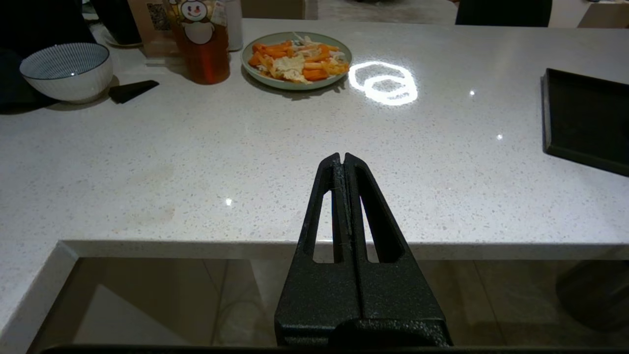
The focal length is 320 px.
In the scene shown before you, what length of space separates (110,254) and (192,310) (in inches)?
20.36

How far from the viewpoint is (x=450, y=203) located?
1.239ft

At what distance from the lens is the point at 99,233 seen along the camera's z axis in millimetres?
336

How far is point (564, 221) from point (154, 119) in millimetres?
555

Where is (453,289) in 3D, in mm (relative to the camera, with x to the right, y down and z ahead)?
(534, 407, 1225)

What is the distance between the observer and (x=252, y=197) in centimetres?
37.4

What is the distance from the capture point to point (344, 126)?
474 mm

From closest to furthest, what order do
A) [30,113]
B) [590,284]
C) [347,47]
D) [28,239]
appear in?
[28,239] → [30,113] → [347,47] → [590,284]

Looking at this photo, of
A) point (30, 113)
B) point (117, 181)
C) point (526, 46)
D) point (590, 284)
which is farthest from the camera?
point (590, 284)

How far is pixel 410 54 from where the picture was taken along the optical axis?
65.4 cm

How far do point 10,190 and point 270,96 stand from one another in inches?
14.07

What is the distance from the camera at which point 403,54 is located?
25.56 inches

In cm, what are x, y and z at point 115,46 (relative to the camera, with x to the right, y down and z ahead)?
(-39.5, -27.1, 62.4)

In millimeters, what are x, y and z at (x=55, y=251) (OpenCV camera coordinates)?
(-267, 70, 326)

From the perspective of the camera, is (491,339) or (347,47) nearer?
(347,47)

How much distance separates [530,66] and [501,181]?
0.377 meters

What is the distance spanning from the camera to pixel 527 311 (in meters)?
1.173

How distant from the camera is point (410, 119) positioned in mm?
491

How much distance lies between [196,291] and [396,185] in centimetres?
65.6

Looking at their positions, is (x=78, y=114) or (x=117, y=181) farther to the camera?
(x=78, y=114)

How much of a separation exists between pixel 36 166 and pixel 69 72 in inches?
7.53

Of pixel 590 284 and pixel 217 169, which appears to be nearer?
pixel 217 169

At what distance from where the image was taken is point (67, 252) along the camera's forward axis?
341 millimetres
